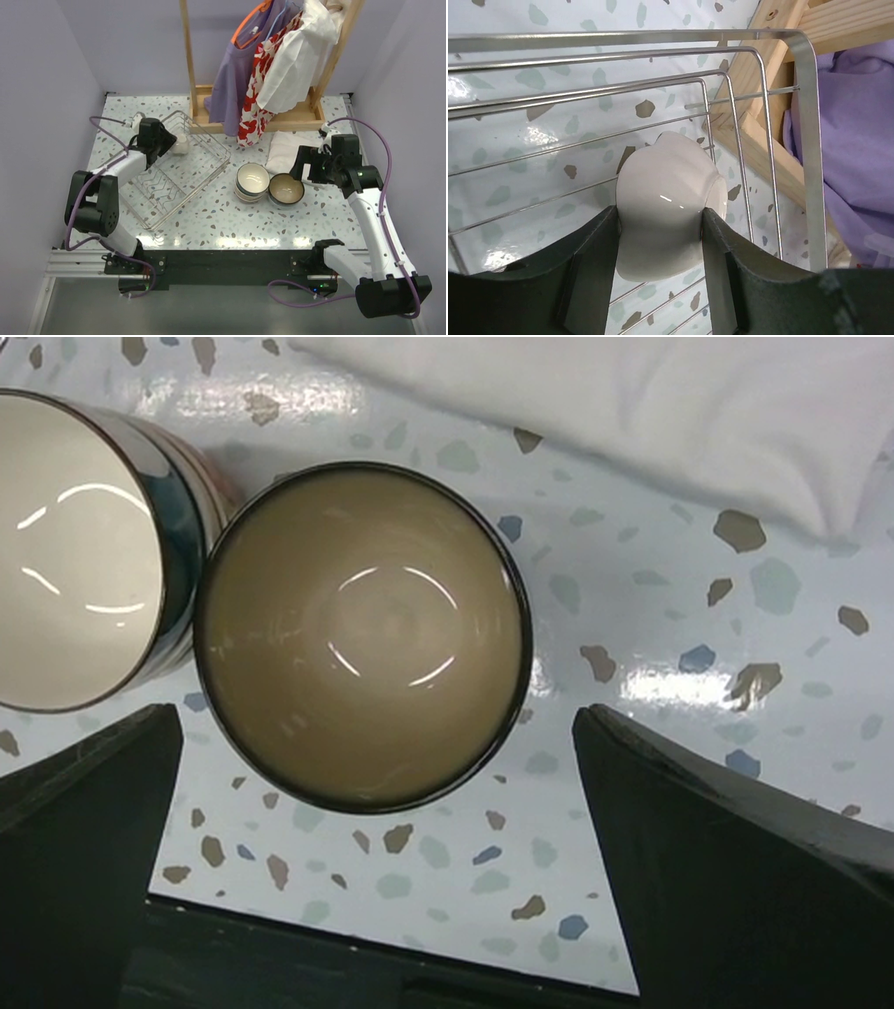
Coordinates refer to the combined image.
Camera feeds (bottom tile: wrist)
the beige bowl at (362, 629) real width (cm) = 12
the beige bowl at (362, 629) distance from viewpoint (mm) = 296
